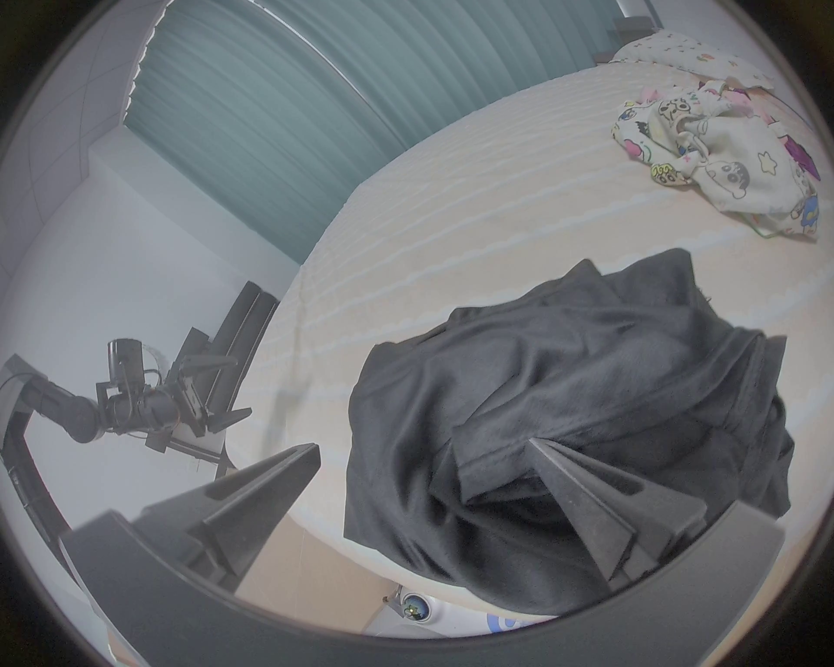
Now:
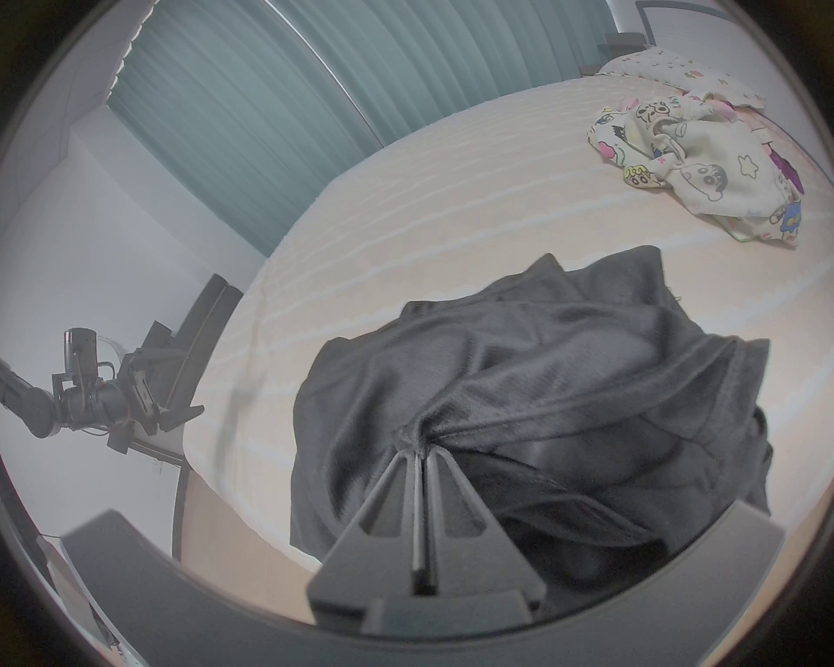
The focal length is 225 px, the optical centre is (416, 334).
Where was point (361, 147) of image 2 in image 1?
[384, 151]
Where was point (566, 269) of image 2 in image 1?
[603, 272]
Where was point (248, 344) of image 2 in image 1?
[291, 348]
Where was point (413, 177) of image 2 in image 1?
[442, 181]
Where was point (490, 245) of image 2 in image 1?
[527, 249]
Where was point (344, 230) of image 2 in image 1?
[379, 236]
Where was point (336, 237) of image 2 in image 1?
[371, 243]
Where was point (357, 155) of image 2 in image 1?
[380, 159]
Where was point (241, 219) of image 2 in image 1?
[271, 228]
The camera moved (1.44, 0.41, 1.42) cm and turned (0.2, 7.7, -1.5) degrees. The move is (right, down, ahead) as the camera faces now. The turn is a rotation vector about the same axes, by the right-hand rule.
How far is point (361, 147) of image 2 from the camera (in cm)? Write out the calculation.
In image 1: (384, 151)
Lens distortion: too large to triangulate
Depth by eye ≈ 118.9 cm
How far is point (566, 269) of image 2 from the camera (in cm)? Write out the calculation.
In image 1: (603, 272)
Lens distortion: too large to triangulate
Depth by eye ≈ 15.3 cm
